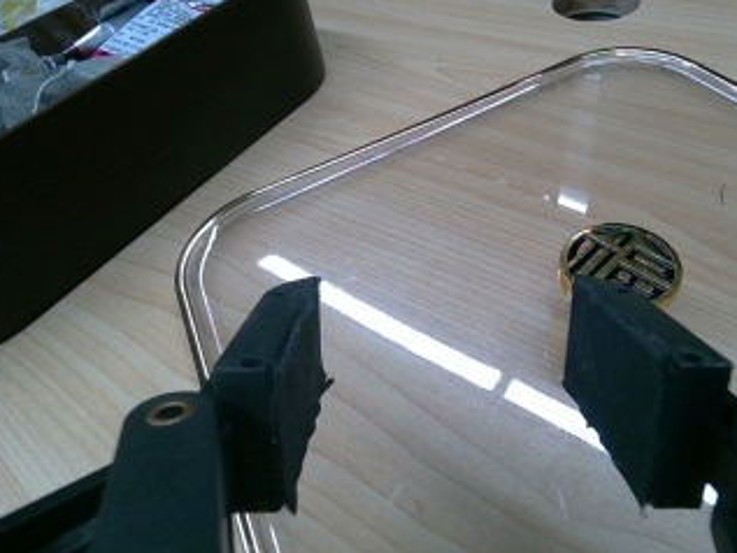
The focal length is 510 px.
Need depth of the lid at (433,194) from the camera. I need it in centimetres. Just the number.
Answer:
21.5
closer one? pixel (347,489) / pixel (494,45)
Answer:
pixel (347,489)
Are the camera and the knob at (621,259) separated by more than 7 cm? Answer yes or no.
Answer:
yes
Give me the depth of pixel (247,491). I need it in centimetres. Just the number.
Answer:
7.2
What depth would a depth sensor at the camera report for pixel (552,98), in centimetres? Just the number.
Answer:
24.2
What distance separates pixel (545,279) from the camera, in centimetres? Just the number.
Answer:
17.6
